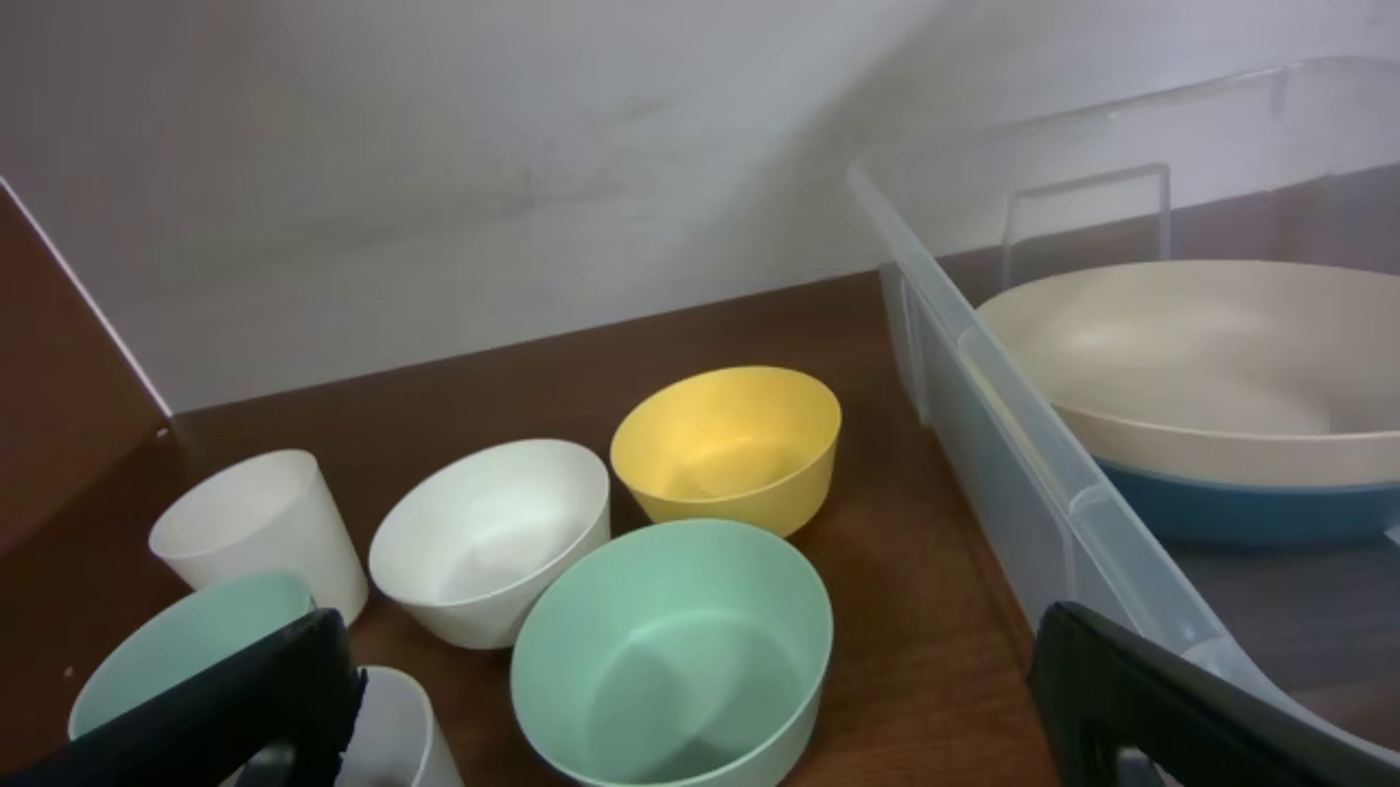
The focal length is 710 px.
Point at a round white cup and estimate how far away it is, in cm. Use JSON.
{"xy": [497, 523], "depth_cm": 39.3}
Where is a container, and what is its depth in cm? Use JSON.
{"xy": [672, 652], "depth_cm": 30.4}
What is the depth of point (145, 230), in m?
0.601
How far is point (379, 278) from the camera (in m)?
0.619
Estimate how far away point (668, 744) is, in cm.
26.8
